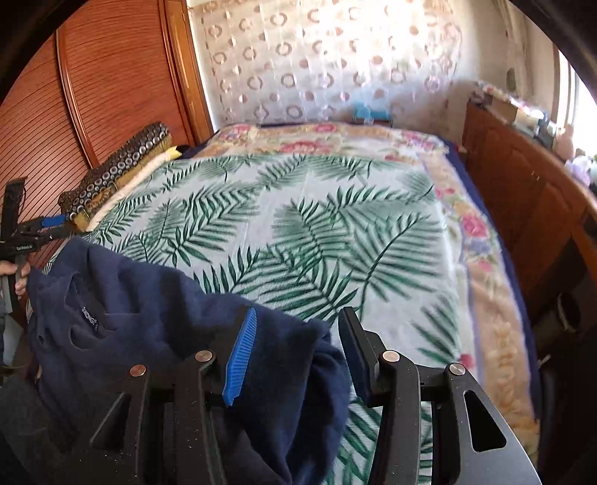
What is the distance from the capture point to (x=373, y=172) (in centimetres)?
31.6

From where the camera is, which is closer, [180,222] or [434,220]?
[434,220]

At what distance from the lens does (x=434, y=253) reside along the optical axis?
0.206 meters

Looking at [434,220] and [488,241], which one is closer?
[434,220]

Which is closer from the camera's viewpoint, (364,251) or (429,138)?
(364,251)

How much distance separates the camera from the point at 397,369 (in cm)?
6.7

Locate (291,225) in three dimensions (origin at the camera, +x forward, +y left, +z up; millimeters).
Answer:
(253, 7, 34)

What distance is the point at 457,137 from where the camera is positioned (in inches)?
59.61

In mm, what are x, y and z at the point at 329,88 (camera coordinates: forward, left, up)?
(1592, -272, 1424)

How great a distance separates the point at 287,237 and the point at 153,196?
27.6 cm

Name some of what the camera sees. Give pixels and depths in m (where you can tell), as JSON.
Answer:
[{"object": "wooden wardrobe", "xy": [112, 75]}, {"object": "palm-leaf cover", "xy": [299, 224], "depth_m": 0.252}]

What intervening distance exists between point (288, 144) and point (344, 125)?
0.421m

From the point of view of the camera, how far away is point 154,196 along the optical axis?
0.344 meters

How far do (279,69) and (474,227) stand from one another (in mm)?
1928

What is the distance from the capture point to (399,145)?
103.8cm

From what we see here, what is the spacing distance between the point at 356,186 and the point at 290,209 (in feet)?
0.317

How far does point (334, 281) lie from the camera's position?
0.200 metres

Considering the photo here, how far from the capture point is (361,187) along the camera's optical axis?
11.49 inches
